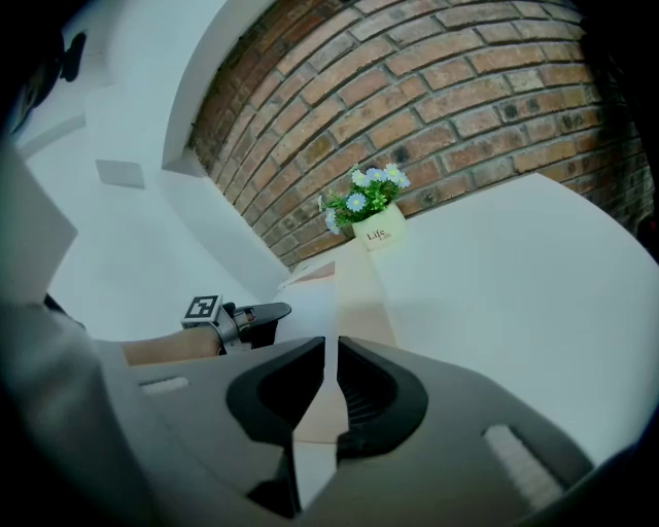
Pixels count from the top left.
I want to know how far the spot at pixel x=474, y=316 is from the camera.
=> 13.7 cm
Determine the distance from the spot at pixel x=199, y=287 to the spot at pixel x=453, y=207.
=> 78.2 cm
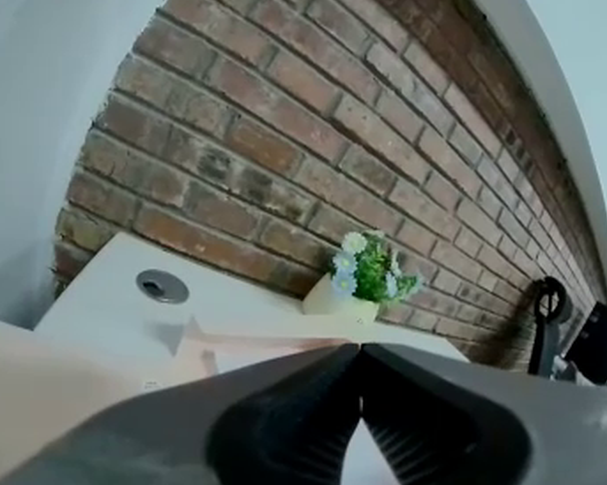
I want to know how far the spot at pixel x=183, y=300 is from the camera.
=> 32.3 cm
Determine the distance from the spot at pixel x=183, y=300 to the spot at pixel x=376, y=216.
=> 34.2 cm
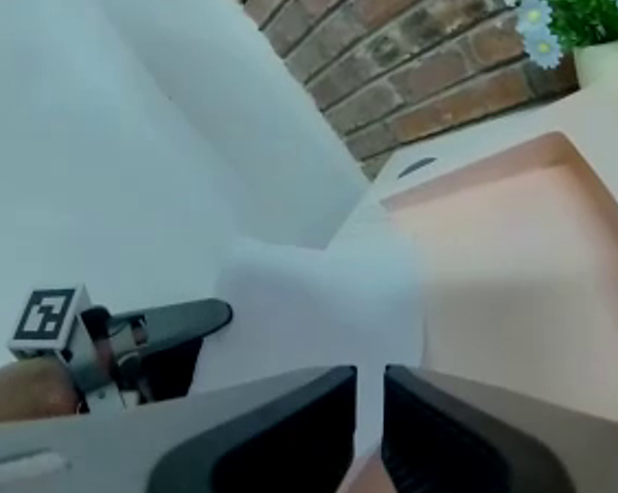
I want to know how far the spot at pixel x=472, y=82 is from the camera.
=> 35.3 cm
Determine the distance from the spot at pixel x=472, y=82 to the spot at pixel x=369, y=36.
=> 15.5 cm
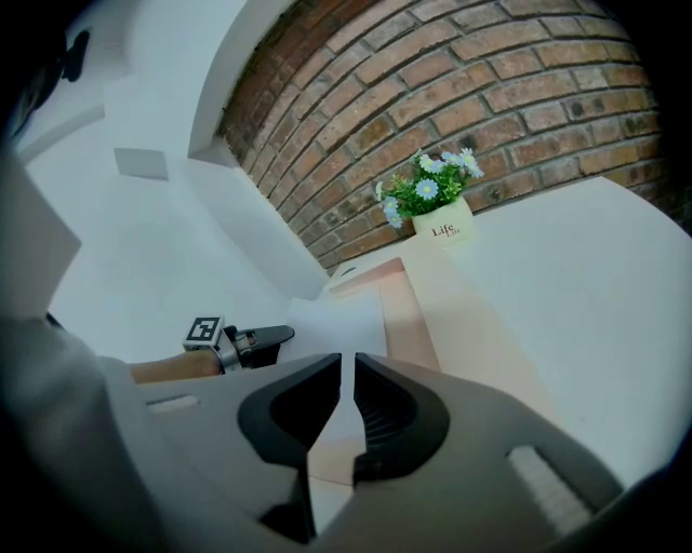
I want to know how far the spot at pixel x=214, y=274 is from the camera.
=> 41.9 cm
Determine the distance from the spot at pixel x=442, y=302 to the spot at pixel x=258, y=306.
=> 52.3 cm
